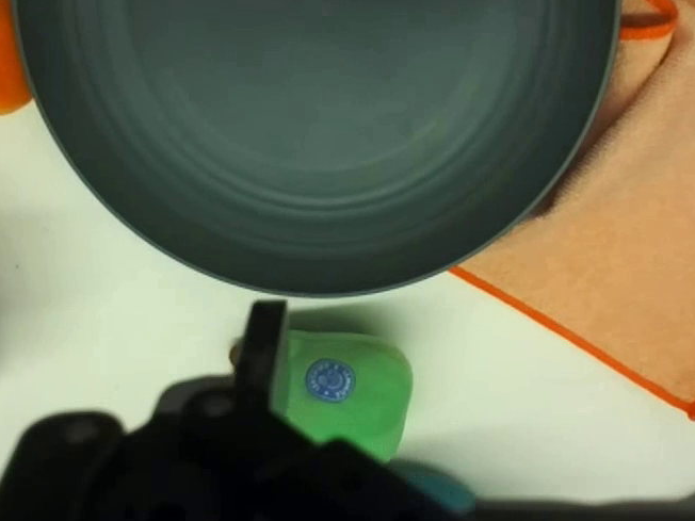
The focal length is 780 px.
lens-to-point (385,410) distance:
38 cm.
camera range to point (91,52):
35 cm.
farthest of point (510,384) and point (292,293):
Point (510,384).
Euclidean distance point (392,67) to point (91,52):
14 cm.
estimated depth of point (71,484):
10 cm.
